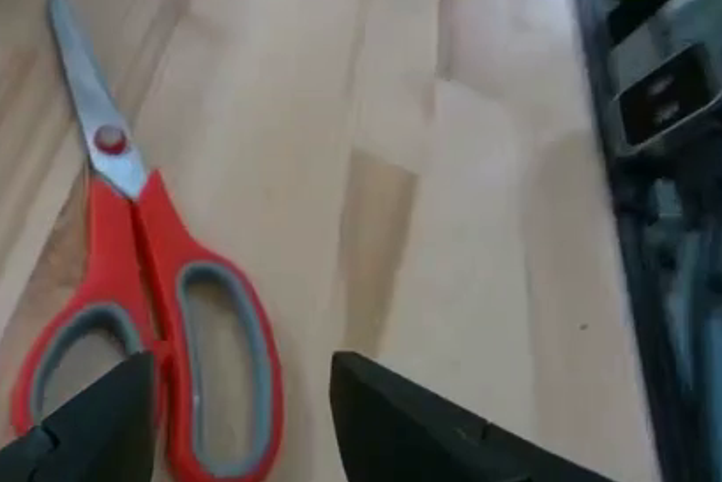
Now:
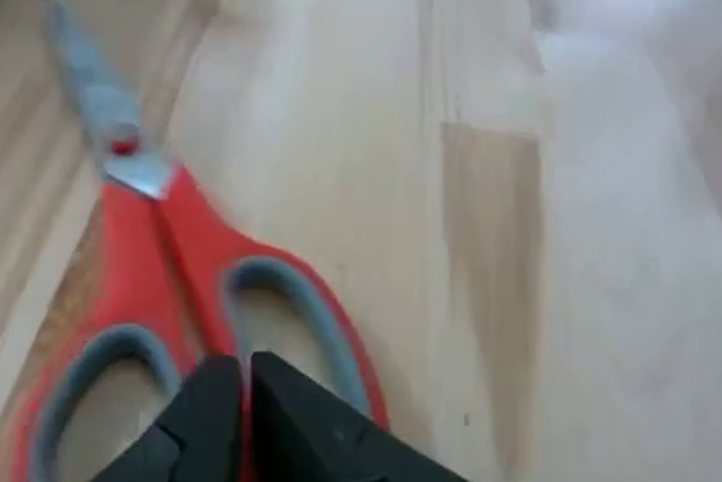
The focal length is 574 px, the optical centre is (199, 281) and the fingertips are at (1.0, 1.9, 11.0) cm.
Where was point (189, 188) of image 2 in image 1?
[159, 192]
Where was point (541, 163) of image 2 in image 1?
[415, 196]
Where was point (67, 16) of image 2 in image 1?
[62, 5]
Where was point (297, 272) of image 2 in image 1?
[235, 278]
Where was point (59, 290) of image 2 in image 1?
[45, 248]
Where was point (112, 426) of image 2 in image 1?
[86, 375]
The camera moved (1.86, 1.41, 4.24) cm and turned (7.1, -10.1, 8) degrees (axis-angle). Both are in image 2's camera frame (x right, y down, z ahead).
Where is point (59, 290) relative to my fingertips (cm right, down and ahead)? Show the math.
Match in image 1: (45, 248)
Lens distortion: small
With the camera's turn undone = (45, 248) rotated by (-7.1, 10.1, -8) degrees = (151, 333)
Disparity in x = 151 − 59 = 92 px
Pixels from centre = 151 − 199 = -48 px
Depth = (focal length × move right − pixels from centre × move ahead) ÷ disparity = (574 × 1.86 − (-48) × 4.24) ÷ 92 = (1067.64 − (-203.52)) ÷ 92 = 1271.16 ÷ 92 = 13.8 cm
Right of the camera = (x − centre x) × depth ÷ focal length = (59 − 199) × 13.8 ÷ 574 = -3.4 cm
Down from the camera = (y − centre y) × depth ÷ focal length = (290 − 281) × 13.8 ÷ 574 = 0.2 cm
From the fingertips = (right, down, depth) − fingertips = (-3.4, 0.2, 13.8) − (1.0, 1.9, 11.0) = (-4.4, -1.7, 2.8) cm
If I closed now, would that point be between the fingertips? no
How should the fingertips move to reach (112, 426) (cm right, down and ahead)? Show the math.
Match in image 1: (86, 375)
Lens distortion: small
With the camera's turn undone = (86, 375) rotated by (-7.1, 10.1, -8) degrees = (206, 456)
Disparity in x = 206 − 112 = 94 px
Pixels from centre = 206 − 199 = 7 px
Depth = (focal length × move right − pixels from centre × move ahead) ÷ disparity = (574 × 1.86 − 7 × 4.24) ÷ 94 = (1067.64 − 29.68) ÷ 94 = 1037.96 ÷ 94 = 11.0 cm
Right of the camera = (x − centre x) × depth ÷ focal length = (112 − 199) × 11.0 ÷ 574 = -1.7 cm
Down from the camera = (y − centre y) × depth ÷ focal length = (426 − 281) × 11.0 ÷ 574 = 2.8 cm
From the fingertips = (right, down, depth) − fingertips = (-1.7, 2.8, 11.0) − (1.0, 1.9, 11.0) = (-2.7, 0.9, 0.0) cm
If I closed now, would that point be between the fingertips? maybe
